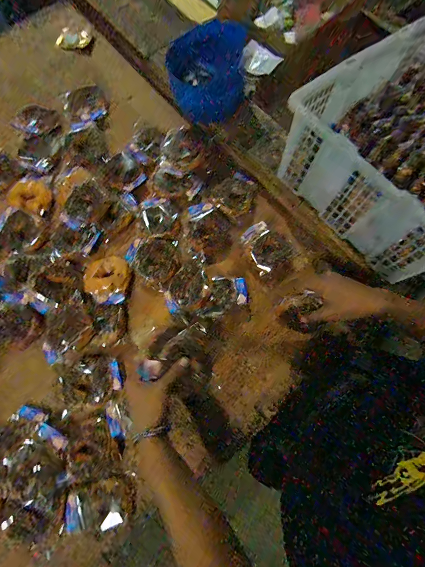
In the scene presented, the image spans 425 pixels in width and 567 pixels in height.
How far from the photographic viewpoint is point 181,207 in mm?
649

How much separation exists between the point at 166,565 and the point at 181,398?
21.4 cm

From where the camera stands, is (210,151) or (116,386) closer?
(116,386)

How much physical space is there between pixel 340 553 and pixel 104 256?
1.943 feet

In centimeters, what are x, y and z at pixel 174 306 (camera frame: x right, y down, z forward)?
(-7.2, 4.3, 57.2)

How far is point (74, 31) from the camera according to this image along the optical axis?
2.640 ft

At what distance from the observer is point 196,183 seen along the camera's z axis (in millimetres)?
653

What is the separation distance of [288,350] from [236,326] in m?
0.104

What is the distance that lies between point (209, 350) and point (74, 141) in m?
0.562

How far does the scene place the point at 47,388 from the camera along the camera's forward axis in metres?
0.612

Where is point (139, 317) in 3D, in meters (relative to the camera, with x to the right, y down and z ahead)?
(-0.143, 0.067, 0.587)

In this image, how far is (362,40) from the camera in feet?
2.188

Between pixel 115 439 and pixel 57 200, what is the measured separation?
1.615 feet

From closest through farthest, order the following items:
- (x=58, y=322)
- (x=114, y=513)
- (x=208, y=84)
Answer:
(x=114, y=513) → (x=58, y=322) → (x=208, y=84)

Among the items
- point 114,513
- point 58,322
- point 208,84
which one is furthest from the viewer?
point 208,84

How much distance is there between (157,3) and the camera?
0.759 m

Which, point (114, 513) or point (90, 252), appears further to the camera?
point (90, 252)

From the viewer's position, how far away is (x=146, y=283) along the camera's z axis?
597 millimetres

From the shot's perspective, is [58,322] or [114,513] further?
[58,322]

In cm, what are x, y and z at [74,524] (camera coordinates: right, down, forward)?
(-21.8, 38.0, 47.3)

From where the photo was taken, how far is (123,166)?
672 millimetres

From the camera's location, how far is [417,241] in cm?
44.2

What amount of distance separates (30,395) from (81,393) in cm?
15.2
